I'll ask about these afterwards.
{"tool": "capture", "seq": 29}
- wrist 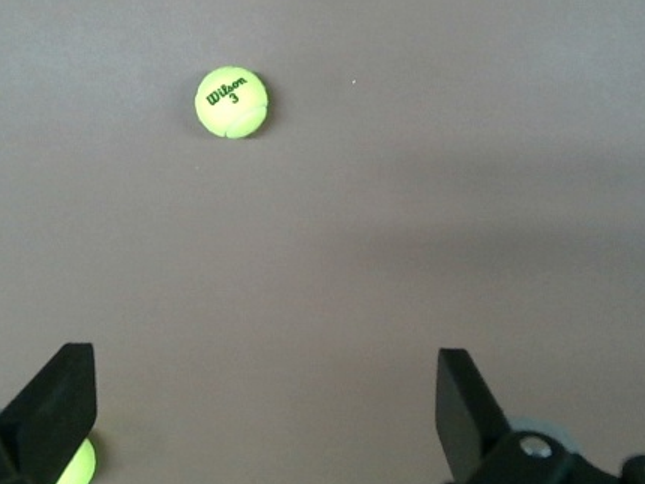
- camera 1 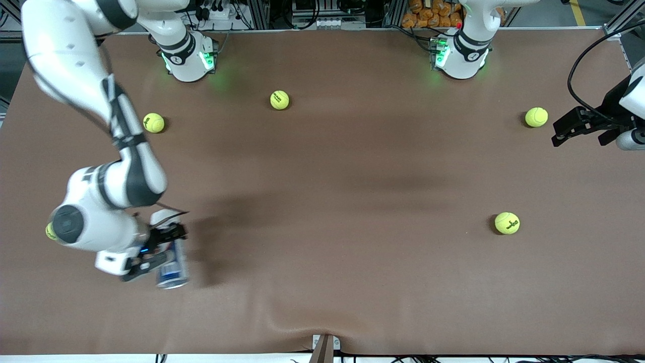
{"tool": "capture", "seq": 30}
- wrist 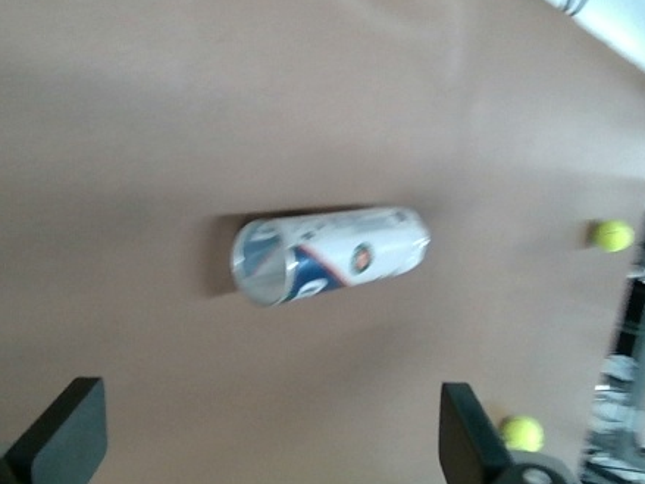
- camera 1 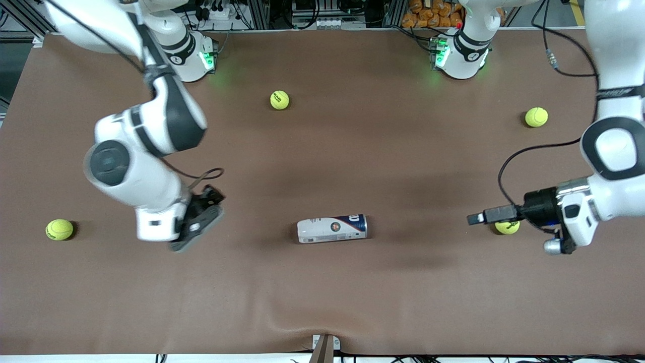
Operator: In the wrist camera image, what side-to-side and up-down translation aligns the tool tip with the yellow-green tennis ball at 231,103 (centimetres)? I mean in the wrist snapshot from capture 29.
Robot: 5.6 centimeters to the left, then 8.3 centimeters up.
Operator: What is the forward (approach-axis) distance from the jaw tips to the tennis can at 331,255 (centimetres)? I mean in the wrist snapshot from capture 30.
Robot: 35.8 centimeters.
